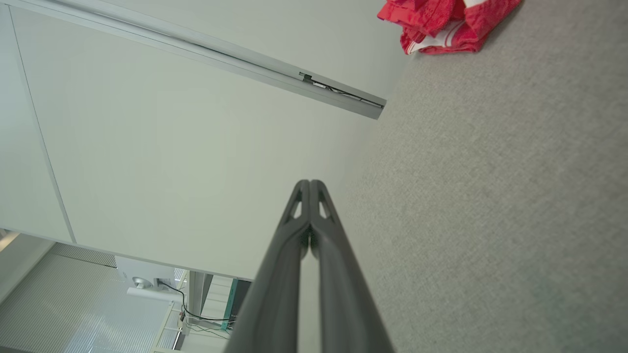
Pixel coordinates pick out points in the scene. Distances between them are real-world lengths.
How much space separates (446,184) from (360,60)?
20.52 inches

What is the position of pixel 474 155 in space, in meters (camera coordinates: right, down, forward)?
(0.131, -0.013, 0.192)

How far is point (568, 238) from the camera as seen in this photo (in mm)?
122

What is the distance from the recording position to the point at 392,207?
284 mm

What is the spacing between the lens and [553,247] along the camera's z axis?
12.7cm

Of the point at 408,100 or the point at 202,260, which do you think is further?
the point at 202,260

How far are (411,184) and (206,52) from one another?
24.80 inches

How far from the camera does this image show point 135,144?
0.78 metres

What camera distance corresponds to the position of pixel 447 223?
0.655 ft

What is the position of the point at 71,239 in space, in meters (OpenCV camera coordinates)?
(-1.095, 0.308, 1.047)

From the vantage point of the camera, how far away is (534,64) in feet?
0.53

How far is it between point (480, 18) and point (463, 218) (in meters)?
0.16

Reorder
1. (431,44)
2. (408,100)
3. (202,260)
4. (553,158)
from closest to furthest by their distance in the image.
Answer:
1. (553,158)
2. (431,44)
3. (408,100)
4. (202,260)

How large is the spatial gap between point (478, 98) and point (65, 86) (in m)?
1.00

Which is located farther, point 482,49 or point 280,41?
point 280,41

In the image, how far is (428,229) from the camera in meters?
0.22

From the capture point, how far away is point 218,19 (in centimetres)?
58.3

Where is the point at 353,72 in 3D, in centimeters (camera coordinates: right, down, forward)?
(11.2, -27.1, 65.1)

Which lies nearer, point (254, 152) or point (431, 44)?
point (431, 44)

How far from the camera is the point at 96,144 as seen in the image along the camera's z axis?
2.569 feet

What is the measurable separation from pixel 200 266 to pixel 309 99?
0.97m

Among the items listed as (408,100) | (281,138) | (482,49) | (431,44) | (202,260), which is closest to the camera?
(482,49)

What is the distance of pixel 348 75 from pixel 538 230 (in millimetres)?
601
